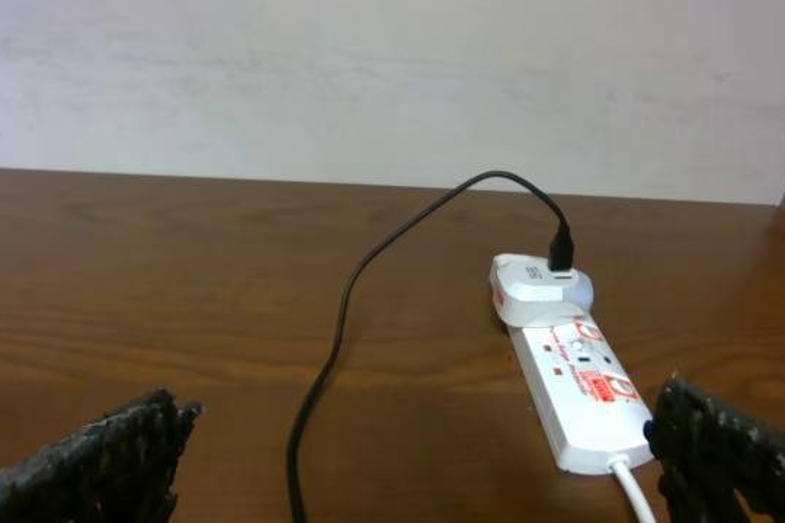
### How far is the white adapter from me, looking through this camera?
0.28 m.

### The white adapter: how long?
0.16 m.

